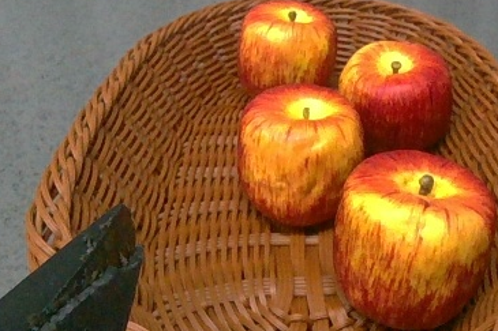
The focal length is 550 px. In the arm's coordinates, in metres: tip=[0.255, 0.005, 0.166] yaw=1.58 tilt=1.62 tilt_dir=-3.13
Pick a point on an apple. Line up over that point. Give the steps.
Apple: at (415, 218)
Going straight down, the gripper lands: below the picture
Gap right in the picture ~ 0.033 m
Gap up in the picture ~ 0.077 m
Picture right, in the arm's axes = (cos(yaw), sin(yaw)) = (cos(1.58), sin(1.58)) = (-0.009, 1.000)
Picture up, in the arm's axes = (-sin(yaw), cos(yaw)) = (-1.000, -0.009)
Move = gap right * picture right + gap up * picture up = 0.033 * (-0.009, 1.000) + 0.077 * (-1.000, -0.009) = (-0.077, 0.032) m
Target = tip + move = (0.255, 0.005) + (-0.077, 0.032) = (0.178, 0.037) m
Length of the move = sqrt((-0.077)**2 + 0.032**2) = 0.083 m
Lined up before moving (within 0.02 m)? 0.083 >= 0.02, so no
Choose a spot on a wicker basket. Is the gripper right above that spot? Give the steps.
Wicker basket: at (242, 326)
Going straight down, the gripper lands: below the picture
Gap right in the picture ~ -0.033 m
Gap up in the picture ~ 0.082 m
Picture right, in the arm's axes = (cos(yaw), sin(yaw)) = (cos(1.58), sin(1.58)) = (-0.009, 1.000)
Picture up, in the arm's axes = (-sin(yaw), cos(yaw)) = (-1.000, -0.009)
Move = gap right * picture right + gap up * picture up = -0.033 * (-0.009, 1.000) + 0.082 * (-1.000, -0.009) = (-0.082, -0.034) m
Target = tip + move = (0.255, 0.005) + (-0.082, -0.034) = (0.173, -0.029) m
Length of the move = sqrt((-0.082)**2 + (-0.034)**2) = 0.089 m
Lined up (within 0.02 m)? 0.089 >= 0.02, so no
